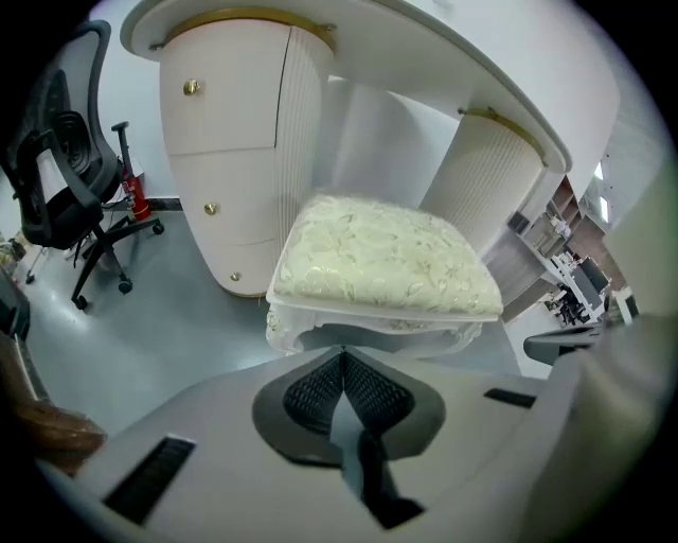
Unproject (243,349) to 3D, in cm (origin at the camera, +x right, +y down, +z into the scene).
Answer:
(-30.6, 25.2, 42.7)

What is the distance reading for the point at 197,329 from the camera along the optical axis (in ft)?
1.379

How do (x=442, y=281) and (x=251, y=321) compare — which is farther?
(x=251, y=321)

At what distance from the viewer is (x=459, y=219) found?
353 mm

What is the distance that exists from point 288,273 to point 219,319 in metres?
0.503

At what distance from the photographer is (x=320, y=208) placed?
0.229 metres

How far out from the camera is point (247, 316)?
1.605ft

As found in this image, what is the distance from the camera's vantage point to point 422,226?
24.5cm

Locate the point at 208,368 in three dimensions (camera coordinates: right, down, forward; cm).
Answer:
(-40.6, 30.5, 36.1)

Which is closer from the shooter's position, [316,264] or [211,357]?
[316,264]

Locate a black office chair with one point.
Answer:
(64, 180)

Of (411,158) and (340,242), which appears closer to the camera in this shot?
(340,242)

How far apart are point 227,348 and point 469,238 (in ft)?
2.570

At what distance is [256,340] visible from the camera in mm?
452

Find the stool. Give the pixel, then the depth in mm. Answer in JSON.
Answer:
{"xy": [381, 255], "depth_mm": 179}

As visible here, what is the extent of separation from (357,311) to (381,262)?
0.059 m

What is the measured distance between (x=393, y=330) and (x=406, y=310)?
0.061m

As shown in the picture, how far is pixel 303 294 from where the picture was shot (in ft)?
0.501

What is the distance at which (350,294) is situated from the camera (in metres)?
0.156
